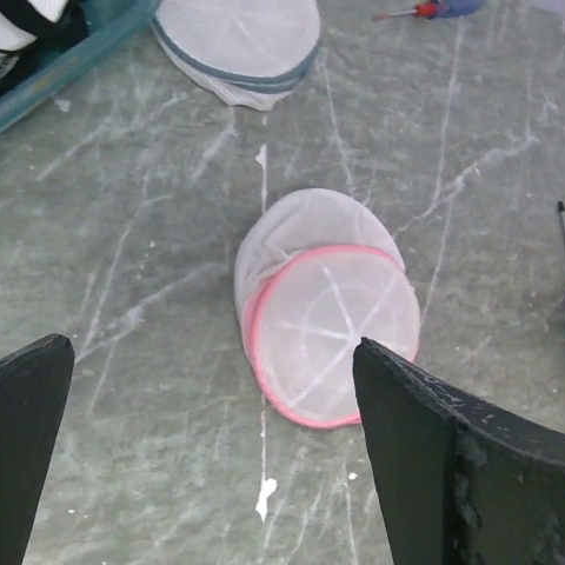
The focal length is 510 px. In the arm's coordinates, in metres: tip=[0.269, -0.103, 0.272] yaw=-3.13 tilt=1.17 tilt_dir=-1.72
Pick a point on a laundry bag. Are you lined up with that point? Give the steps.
Laundry bag: pixel (325, 294)
Where the gripper would land if it went straight down: (100, 388)
Gap right in the image ≈ 0.166 m
Gap up in the image ≈ 0.077 m
Image right, in the arm's axes = (cos(yaw), sin(yaw)) = (cos(-3.13), sin(-3.13)) = (-1.000, -0.012)
Image up, in the arm's axes = (-sin(yaw), cos(yaw)) = (0.012, -1.000)
Move = gap right × image right + gap up × image up = 0.166 × (-1.000, -0.012) + 0.077 × (0.012, -1.000) = (-0.165, -0.079) m
Target = tip + move = (0.269, -0.103) + (-0.165, -0.079) = (0.104, -0.182) m
Distance to move = √((-0.165)² + (-0.079)²) = 0.183 m
Lined up (within 0.02 m)? 0.183 ≥ 0.02, so no
